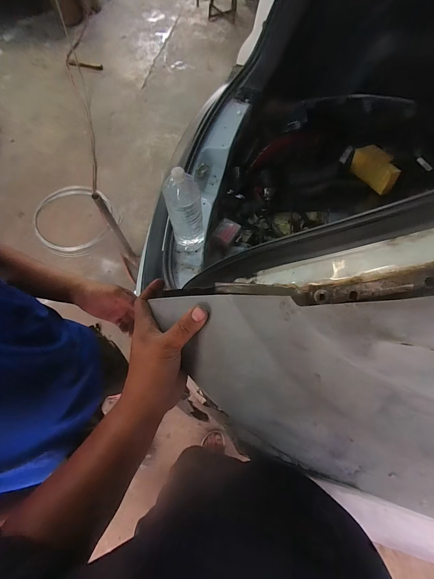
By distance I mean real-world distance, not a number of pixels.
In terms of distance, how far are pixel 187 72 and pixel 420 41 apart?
165.0 cm

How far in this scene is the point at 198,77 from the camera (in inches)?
81.74

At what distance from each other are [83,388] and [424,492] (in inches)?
23.63

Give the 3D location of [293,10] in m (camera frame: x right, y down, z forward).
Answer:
(0.269, -0.984, 0.980)

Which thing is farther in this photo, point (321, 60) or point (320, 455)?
point (321, 60)

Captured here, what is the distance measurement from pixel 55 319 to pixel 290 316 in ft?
1.52

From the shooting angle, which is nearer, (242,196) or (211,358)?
(211,358)

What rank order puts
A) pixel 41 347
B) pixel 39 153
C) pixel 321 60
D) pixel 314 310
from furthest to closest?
pixel 39 153 → pixel 321 60 → pixel 41 347 → pixel 314 310

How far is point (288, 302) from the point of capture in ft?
0.96

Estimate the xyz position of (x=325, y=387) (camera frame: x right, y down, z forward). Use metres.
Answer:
(0.111, 0.100, 0.284)

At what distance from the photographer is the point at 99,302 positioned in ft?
1.92

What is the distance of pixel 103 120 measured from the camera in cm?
184.5

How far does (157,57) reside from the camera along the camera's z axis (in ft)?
6.77

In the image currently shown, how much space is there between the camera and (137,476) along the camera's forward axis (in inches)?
48.24

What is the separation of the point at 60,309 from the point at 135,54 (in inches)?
75.58

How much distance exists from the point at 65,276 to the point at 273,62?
1.14 meters

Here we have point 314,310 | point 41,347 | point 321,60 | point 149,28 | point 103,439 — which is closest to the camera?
point 314,310

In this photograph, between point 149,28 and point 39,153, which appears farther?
point 149,28

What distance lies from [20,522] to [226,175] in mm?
1119

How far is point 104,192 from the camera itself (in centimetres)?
173.4

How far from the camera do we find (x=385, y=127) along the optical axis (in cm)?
106.4

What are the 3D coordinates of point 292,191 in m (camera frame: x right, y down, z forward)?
(0.312, -0.405, 1.151)

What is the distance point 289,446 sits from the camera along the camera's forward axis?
32.7 cm
